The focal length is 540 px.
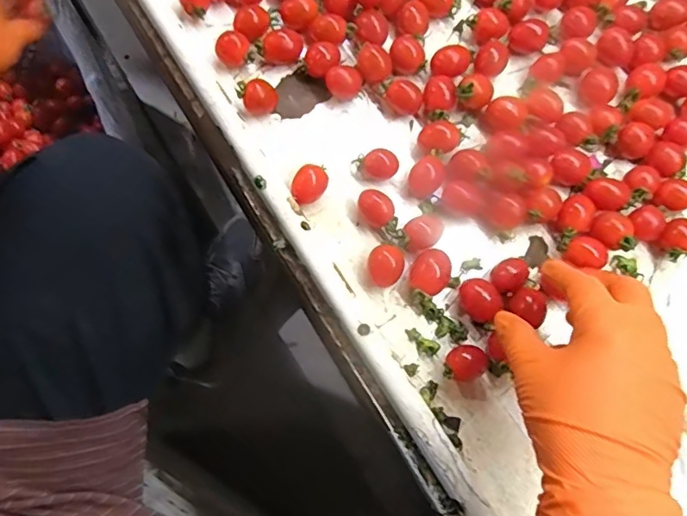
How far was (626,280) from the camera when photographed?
1.043 ft

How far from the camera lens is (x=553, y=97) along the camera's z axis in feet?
1.394

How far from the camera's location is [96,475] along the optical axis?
1.267ft

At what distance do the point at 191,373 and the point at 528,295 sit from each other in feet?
1.579

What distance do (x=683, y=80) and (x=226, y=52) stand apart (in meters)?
0.347

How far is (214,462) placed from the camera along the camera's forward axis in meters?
1.054

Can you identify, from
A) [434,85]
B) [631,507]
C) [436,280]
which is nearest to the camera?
[631,507]

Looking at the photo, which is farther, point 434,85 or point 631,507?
point 434,85

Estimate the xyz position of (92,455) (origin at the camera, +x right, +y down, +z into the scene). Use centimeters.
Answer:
(-18.8, 14.8, 37.7)

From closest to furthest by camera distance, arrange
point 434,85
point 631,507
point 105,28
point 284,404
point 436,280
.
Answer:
point 631,507
point 436,280
point 434,85
point 105,28
point 284,404

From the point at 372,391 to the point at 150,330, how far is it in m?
0.163

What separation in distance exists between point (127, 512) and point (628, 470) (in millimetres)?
340

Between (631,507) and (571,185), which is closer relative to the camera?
(631,507)

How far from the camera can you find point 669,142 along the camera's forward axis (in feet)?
1.406

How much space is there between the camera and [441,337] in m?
0.381

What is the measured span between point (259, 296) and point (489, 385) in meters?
0.411

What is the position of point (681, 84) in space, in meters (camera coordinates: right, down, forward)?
(0.253, -0.130, 0.441)

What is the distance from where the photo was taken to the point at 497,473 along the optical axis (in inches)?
14.16

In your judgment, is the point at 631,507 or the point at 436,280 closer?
the point at 631,507

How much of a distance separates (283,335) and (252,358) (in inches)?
13.68

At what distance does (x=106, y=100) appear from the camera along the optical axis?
0.627 metres

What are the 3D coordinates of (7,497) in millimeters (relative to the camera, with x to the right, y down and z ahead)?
(-226, 161, 331)

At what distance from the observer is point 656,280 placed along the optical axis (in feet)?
1.346
